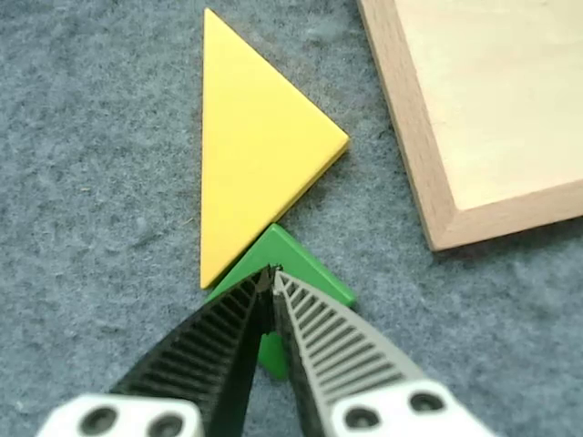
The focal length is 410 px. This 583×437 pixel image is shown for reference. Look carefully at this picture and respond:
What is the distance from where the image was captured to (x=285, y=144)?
136mm

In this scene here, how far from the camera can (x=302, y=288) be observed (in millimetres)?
114

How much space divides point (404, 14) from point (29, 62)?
0.485ft

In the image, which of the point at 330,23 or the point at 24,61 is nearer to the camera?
the point at 330,23

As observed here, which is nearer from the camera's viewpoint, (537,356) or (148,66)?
(537,356)

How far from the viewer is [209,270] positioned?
14.1cm

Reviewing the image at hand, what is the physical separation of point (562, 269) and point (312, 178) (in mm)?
81

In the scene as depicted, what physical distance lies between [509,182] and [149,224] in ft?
0.404

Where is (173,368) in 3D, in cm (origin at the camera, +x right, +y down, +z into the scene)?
(-2.5, 3.2, 8.8)

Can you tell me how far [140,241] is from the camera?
152 millimetres

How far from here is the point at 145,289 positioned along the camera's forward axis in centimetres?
15.0

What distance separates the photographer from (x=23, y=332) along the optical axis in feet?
0.519

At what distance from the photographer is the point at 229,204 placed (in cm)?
13.9

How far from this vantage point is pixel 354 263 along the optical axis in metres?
0.137

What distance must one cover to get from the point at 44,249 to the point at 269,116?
0.334 feet

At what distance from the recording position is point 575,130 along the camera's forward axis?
12.6 cm

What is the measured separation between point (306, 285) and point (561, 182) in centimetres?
8.4

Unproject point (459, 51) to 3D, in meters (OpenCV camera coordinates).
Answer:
(0.055, -0.054, 0.134)

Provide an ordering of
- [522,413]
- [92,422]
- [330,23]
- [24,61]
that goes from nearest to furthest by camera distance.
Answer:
[92,422] < [522,413] < [330,23] < [24,61]

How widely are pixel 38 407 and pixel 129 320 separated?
5.0cm

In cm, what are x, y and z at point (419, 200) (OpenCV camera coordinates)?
(4.0, -0.5, 12.8)

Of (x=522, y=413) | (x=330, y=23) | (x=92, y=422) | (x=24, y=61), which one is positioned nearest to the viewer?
(x=92, y=422)

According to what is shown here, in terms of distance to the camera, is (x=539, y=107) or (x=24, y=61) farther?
(x=24, y=61)
